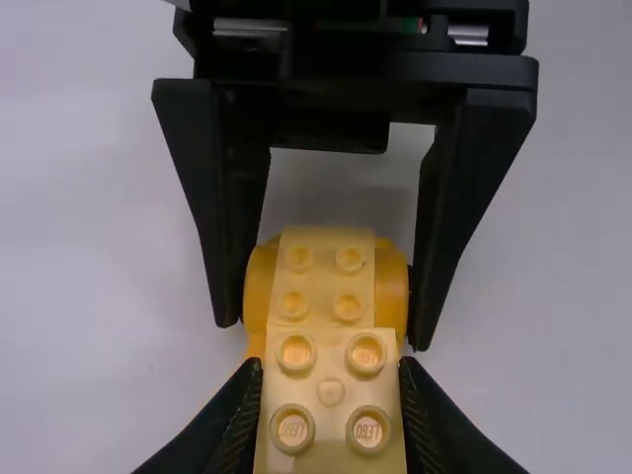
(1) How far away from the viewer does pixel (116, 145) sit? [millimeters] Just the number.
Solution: 209
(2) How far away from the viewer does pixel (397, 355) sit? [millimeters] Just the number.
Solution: 94
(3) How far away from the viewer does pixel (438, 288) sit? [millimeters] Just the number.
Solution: 116
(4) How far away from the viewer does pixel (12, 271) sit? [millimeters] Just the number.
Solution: 171
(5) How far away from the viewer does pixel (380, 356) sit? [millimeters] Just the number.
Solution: 92
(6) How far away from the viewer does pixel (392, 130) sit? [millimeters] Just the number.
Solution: 208
